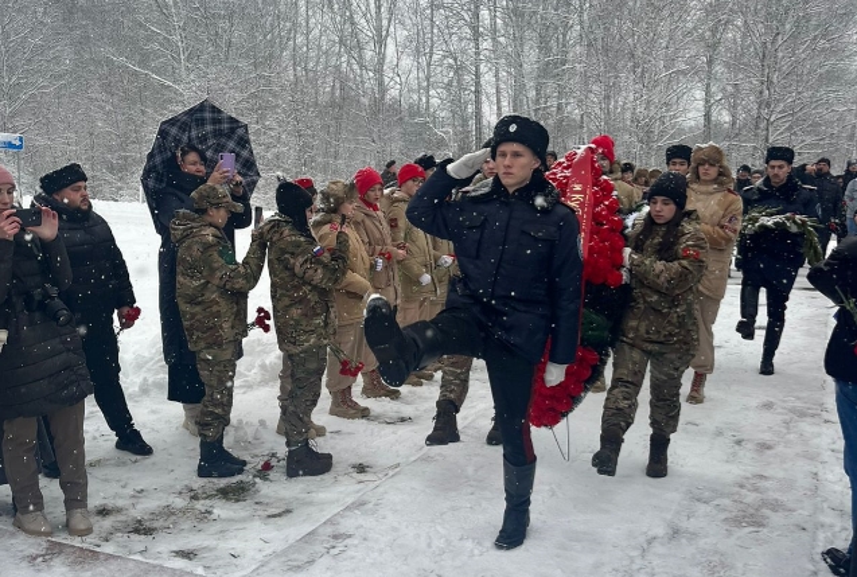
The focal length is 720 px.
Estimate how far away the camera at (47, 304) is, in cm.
418.0
